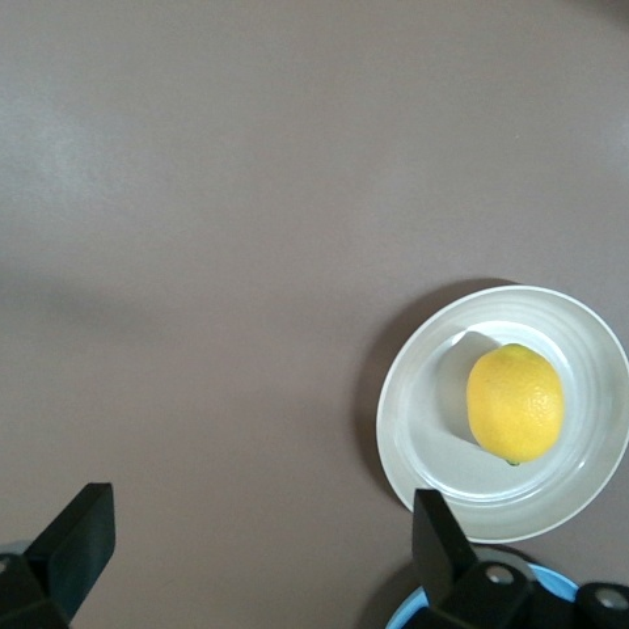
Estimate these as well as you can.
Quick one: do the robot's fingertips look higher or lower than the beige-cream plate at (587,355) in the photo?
Lower
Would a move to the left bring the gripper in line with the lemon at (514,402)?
No
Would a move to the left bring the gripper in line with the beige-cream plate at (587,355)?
No
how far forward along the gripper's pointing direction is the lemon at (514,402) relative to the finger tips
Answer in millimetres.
~167 mm
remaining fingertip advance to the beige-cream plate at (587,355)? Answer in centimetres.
~21.9 cm
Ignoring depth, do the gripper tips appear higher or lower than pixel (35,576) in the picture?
Higher
